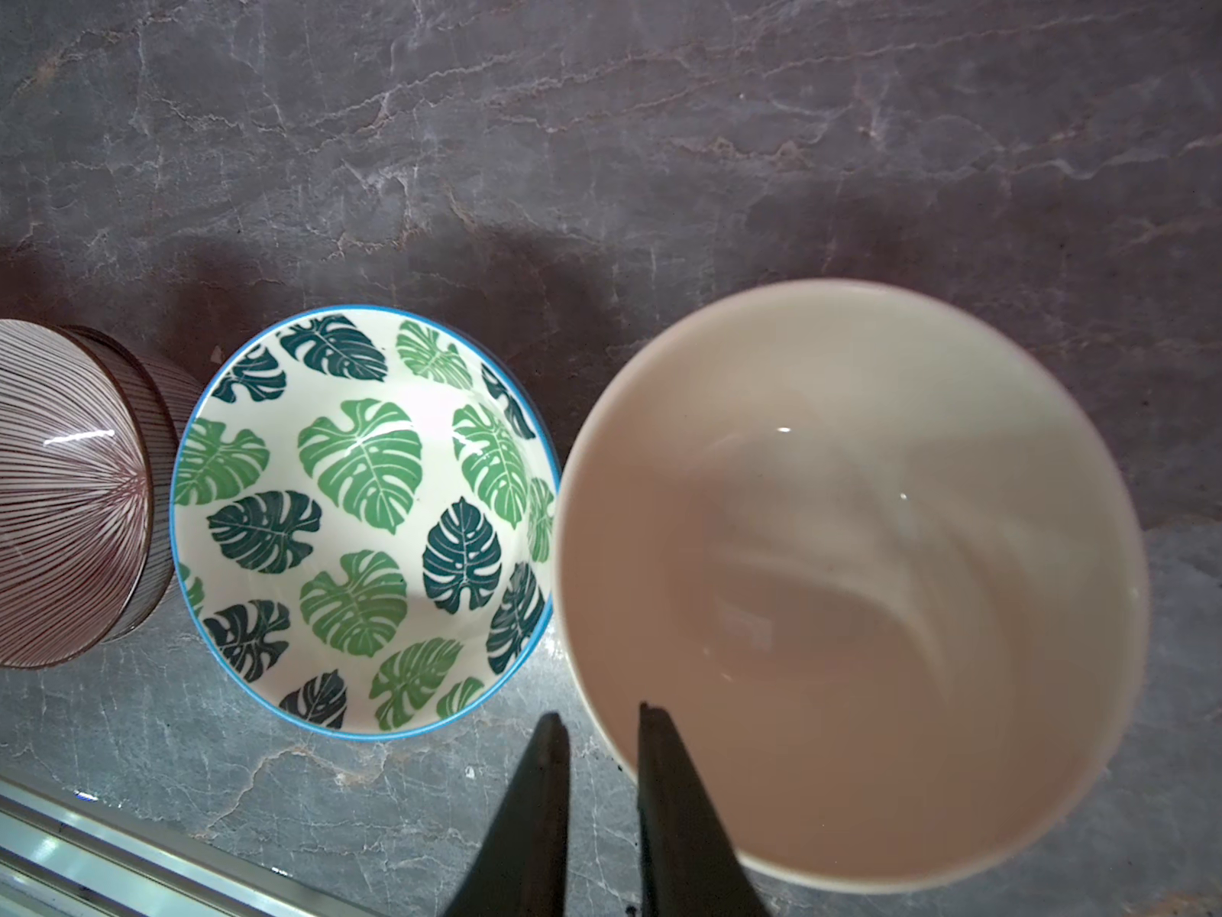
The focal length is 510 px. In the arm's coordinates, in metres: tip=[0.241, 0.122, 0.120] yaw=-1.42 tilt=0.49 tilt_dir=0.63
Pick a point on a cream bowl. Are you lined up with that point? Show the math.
Cream bowl: pixel (851, 571)
Going straight down, the gripper lands at: (619, 693)
Offset right in the image ~ 0.061 m
Offset up in the image ~ 0.014 m
Image right, in the arm's axes = (cos(yaw), sin(yaw)) = (cos(-1.42), sin(-1.42)) = (0.150, -0.989)
Image up, in the arm's axes = (-sin(yaw), cos(yaw)) = (0.989, 0.150)
Move = offset right * image right + offset up * image up = 0.061 * (0.150, -0.989) + 0.014 * (0.989, 0.150) = (0.023, -0.058) m
Target = tip + move = (0.241, 0.122) + (0.023, -0.058) = (0.264, 0.064) m
Distance to move = sqrt(0.023**2 + (-0.058)**2) = 0.062 m
Lined up (within 0.02 m)? 0.062 >= 0.02, so no
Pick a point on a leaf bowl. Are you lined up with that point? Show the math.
Leaf bowl: pixel (368, 472)
Going straight down, the gripper lands at: (619, 693)
Offset right in the image ~ -0.113 m
Offset up in the image ~ 0.038 m
Image right, in the arm's axes = (cos(yaw), sin(yaw)) = (cos(-1.42), sin(-1.42)) = (0.150, -0.989)
Image up, in the arm's axes = (-sin(yaw), cos(yaw)) = (0.989, 0.150)
Move = offset right * image right + offset up * image up = -0.113 * (0.150, -0.989) + 0.038 * (0.989, 0.150) = (0.021, 0.117) m
Target = tip + move = (0.241, 0.122) + (0.021, 0.117) = (0.262, 0.239) m
Distance to move = sqrt(0.021**2 + 0.117**2) = 0.119 m
Lined up (within 0.02 m)? 0.119 >= 0.02, so no
